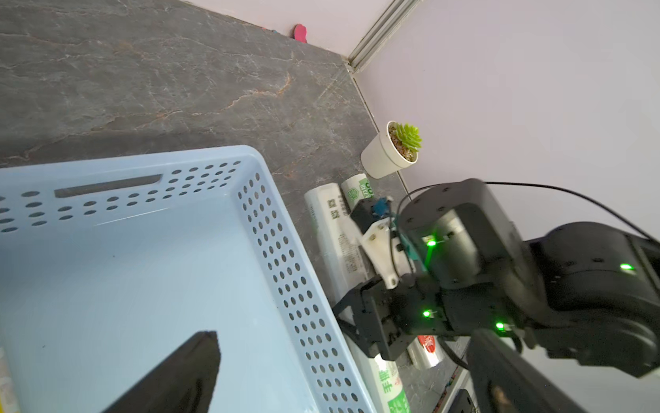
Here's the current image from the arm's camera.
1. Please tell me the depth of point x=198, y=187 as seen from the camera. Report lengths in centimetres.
approx. 28.4 centimetres
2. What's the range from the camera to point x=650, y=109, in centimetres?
approx. 41.8 centimetres
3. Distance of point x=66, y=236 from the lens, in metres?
approx. 0.233 metres
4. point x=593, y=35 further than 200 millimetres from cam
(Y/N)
Y
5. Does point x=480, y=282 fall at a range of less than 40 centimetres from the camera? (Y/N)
Y
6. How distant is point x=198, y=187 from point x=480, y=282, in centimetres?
approx. 27.0 centimetres
